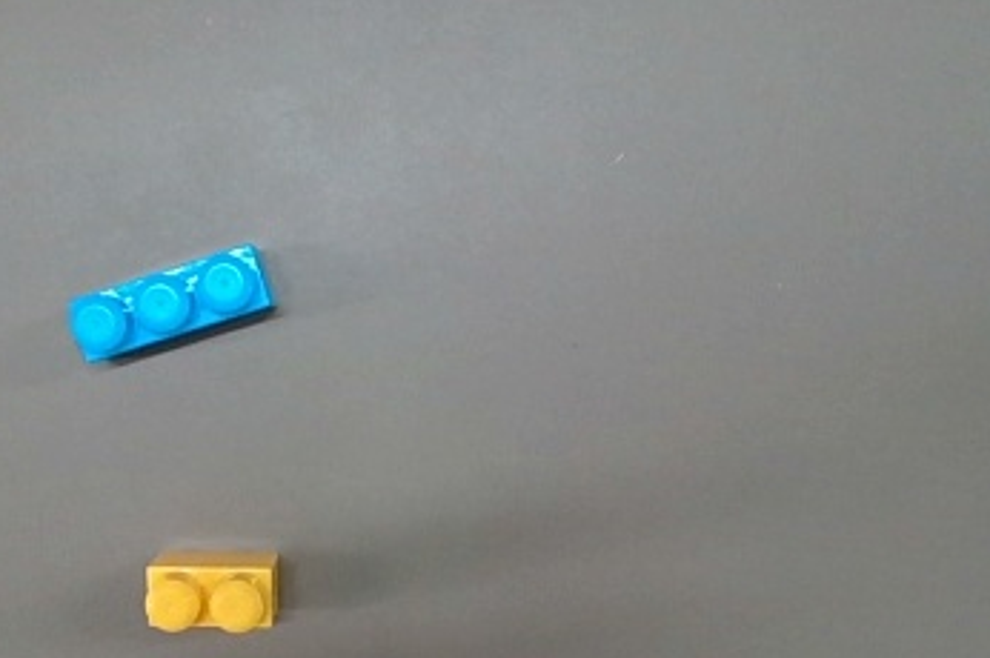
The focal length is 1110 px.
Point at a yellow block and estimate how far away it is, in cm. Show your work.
Pixel: (193, 587)
Edges: (147, 592), (276, 592)
Apparent size = 276 - 147 = 129 px
Real size ≈ 6.3 cm
Depth = focal length · real size / apparent size = 1110 · 6.3 / 129 = 54.2 cm
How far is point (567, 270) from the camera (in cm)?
56.4
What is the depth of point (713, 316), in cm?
56.5
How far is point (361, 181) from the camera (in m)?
0.560
